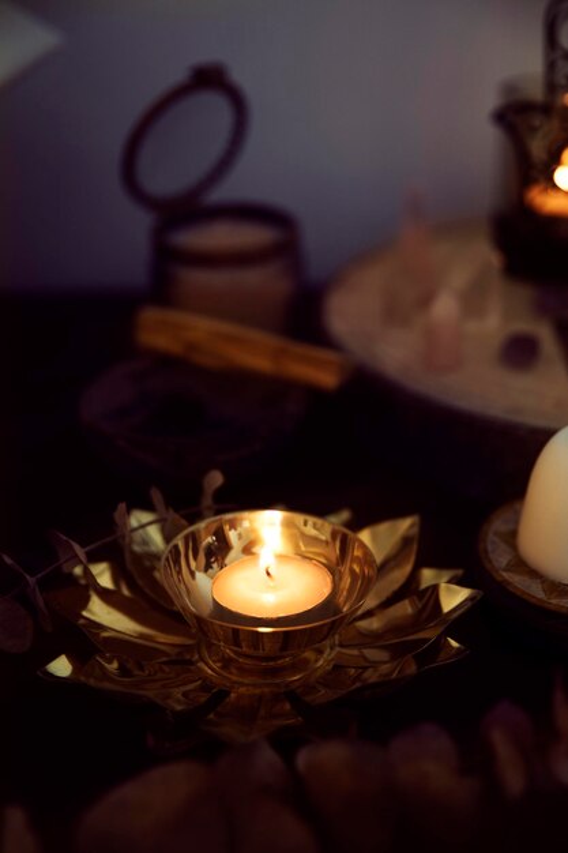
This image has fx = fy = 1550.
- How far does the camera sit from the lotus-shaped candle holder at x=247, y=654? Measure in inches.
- Estimated at 18.5in.
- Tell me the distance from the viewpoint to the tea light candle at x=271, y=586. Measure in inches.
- Close to 19.3in.
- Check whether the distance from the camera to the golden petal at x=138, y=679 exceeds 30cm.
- Yes.
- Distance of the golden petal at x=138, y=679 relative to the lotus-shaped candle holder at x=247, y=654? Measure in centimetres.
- About 3.5cm.
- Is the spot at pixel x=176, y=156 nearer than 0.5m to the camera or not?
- No.
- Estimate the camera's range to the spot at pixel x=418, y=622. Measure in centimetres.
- The depth is 49.2cm.
